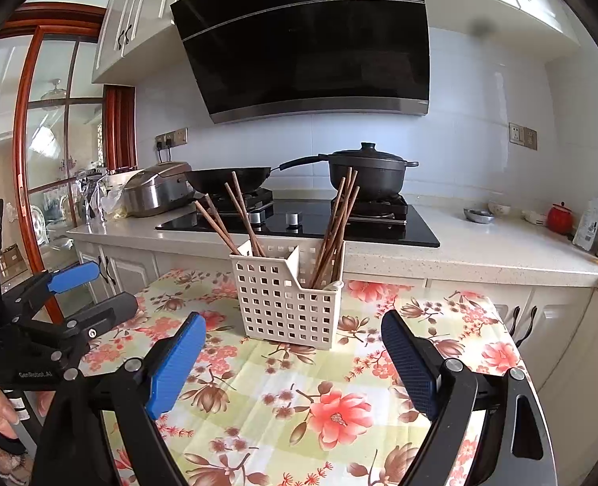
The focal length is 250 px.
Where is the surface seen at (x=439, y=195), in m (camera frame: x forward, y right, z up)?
(0.888, 0.583, 0.199)

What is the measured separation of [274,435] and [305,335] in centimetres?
15.7

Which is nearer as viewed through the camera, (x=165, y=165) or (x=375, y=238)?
(x=375, y=238)

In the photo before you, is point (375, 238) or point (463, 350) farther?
point (375, 238)

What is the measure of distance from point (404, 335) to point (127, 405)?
4.13 inches

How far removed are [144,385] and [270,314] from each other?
0.291 meters

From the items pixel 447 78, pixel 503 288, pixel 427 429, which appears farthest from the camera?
pixel 447 78

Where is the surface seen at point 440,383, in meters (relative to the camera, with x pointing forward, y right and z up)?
(0.063, 0.049, -0.047)

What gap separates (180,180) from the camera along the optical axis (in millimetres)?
976

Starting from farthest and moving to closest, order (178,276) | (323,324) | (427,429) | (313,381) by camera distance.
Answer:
(178,276) → (323,324) → (313,381) → (427,429)

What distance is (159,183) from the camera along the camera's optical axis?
2.921ft

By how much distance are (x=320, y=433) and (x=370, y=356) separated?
0.147 metres

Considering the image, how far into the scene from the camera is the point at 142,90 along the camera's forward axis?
1.117 metres

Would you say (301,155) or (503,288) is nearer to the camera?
(503,288)

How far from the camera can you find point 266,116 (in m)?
0.969

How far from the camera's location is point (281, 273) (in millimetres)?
312

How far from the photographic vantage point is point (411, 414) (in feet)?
0.713

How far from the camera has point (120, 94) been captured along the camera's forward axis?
107.9 cm

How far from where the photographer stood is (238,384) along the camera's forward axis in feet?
0.921

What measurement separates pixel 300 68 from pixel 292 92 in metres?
0.105

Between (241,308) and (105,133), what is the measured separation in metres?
1.596

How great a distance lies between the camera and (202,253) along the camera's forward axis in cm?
56.2

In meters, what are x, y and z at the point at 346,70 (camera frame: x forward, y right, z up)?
(0.695, 0.168, 0.604)
